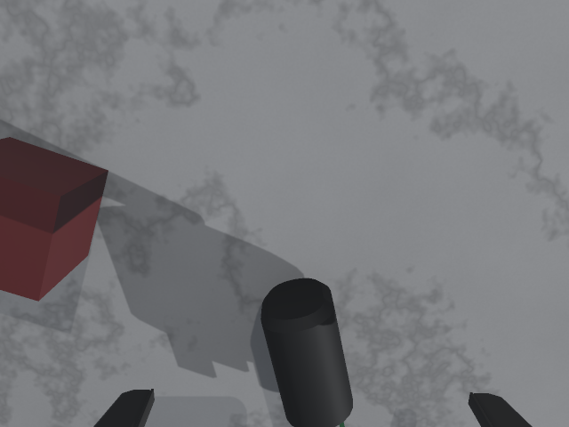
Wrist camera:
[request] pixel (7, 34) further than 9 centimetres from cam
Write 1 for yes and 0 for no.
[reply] 1
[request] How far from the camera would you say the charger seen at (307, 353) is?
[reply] 12.9 centimetres
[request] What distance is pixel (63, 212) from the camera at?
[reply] 11.8 centimetres
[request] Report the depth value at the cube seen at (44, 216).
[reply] 11.4 centimetres
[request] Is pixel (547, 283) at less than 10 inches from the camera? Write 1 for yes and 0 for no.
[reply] 1
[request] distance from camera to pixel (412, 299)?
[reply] 15.9 centimetres
